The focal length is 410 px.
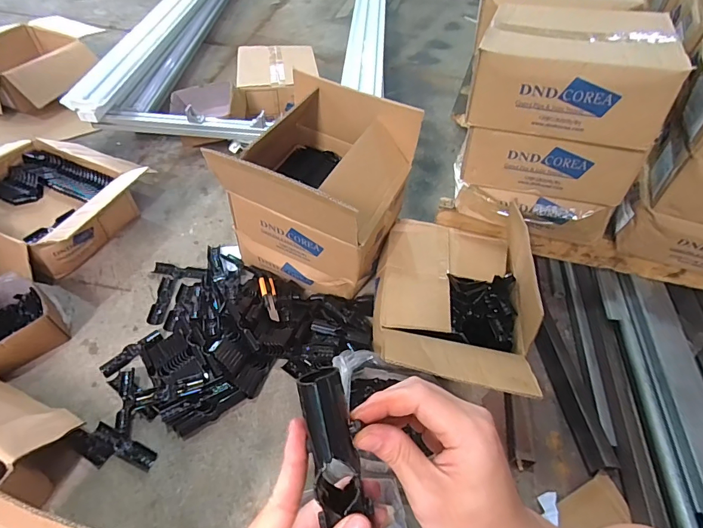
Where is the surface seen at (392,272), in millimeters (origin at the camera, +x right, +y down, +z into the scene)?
(91, 19, 903)

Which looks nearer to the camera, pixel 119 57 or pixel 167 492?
pixel 167 492

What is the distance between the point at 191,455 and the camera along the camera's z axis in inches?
29.89

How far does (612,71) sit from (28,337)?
1.138 meters

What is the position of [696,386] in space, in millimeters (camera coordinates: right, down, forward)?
(692, 246, 830)

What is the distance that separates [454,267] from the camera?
3.003ft

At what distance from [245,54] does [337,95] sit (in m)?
0.781

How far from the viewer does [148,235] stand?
3.641ft

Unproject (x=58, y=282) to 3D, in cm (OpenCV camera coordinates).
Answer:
(-69.8, 4.5, 98.5)

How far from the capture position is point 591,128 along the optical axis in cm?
69.9

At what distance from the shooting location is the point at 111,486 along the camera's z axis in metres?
0.716

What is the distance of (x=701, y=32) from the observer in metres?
0.792

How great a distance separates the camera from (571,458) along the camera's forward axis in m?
0.796

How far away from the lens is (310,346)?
0.853 m

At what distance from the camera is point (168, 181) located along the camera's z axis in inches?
49.19

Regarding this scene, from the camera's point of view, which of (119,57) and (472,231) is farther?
(119,57)

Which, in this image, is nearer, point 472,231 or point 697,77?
point 697,77

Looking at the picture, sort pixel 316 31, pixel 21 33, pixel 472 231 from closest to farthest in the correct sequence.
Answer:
pixel 472 231 → pixel 21 33 → pixel 316 31

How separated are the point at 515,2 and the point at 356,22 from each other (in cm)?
90.5

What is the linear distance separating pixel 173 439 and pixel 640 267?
1.072 m

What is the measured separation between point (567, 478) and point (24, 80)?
1.882m

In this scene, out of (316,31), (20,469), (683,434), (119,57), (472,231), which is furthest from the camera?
(316,31)

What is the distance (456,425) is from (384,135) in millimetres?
718
